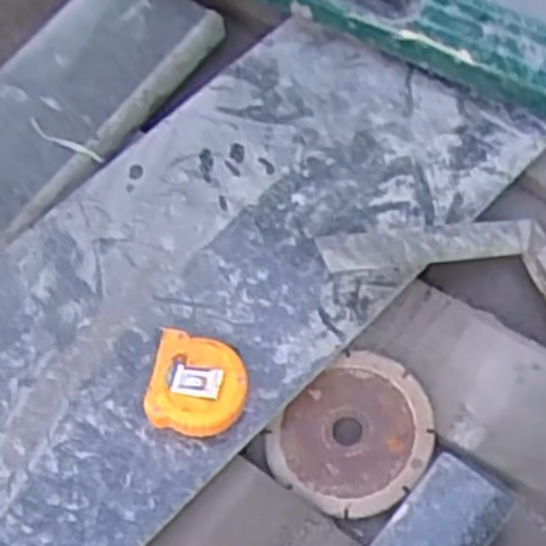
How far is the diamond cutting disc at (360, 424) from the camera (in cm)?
55.5
